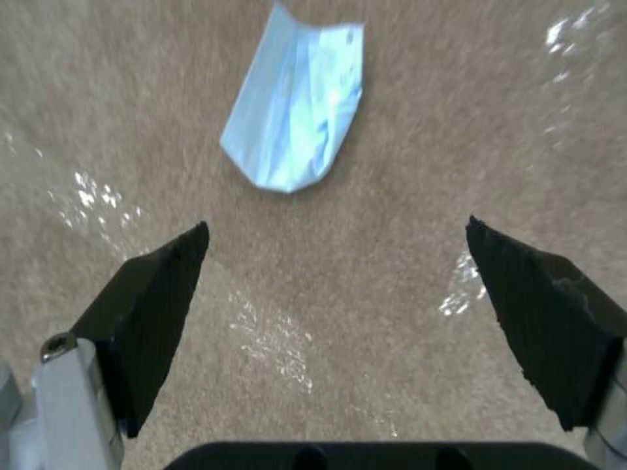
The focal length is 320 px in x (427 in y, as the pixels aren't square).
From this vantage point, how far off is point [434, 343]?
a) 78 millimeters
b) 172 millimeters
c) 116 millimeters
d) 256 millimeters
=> d
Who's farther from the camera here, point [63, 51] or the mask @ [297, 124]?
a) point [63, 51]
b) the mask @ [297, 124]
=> a
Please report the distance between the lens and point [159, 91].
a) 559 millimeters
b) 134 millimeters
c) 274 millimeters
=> c
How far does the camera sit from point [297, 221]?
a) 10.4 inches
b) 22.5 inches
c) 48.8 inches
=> a
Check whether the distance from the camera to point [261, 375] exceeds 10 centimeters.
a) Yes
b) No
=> a
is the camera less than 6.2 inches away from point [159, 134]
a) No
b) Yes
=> a
